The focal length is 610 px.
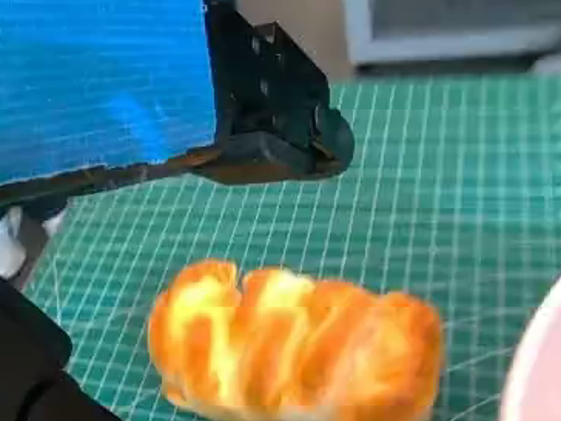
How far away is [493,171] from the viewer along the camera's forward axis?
0.311 metres

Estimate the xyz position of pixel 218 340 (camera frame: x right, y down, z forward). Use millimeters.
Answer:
(-23, 48, 220)

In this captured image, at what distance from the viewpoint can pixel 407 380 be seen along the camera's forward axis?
0.665ft

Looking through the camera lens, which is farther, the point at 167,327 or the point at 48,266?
the point at 48,266

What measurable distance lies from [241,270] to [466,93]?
0.540 ft

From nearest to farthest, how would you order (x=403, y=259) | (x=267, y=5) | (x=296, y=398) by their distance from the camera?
1. (x=296, y=398)
2. (x=403, y=259)
3. (x=267, y=5)

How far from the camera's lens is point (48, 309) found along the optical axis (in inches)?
11.70

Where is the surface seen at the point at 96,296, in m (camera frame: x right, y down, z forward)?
(-0.094, 0.044, 0.298)

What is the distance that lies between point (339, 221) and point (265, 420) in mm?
122

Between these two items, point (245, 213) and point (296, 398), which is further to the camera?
point (245, 213)

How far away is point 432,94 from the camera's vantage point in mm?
358

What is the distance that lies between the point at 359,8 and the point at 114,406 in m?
1.266

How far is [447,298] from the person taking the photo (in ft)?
0.874

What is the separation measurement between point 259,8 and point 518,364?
1719 millimetres

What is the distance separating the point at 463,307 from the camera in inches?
10.32

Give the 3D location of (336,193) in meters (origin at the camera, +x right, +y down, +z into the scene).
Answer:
(0.028, -0.008, 0.320)

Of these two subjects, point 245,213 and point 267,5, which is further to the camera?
point 267,5

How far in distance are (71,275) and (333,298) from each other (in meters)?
0.157

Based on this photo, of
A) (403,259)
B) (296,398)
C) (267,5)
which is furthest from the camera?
(267,5)

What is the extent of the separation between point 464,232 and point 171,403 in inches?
6.07

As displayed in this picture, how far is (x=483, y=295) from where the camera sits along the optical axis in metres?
0.265

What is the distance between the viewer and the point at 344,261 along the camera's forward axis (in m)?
0.289

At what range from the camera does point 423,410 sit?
204 millimetres
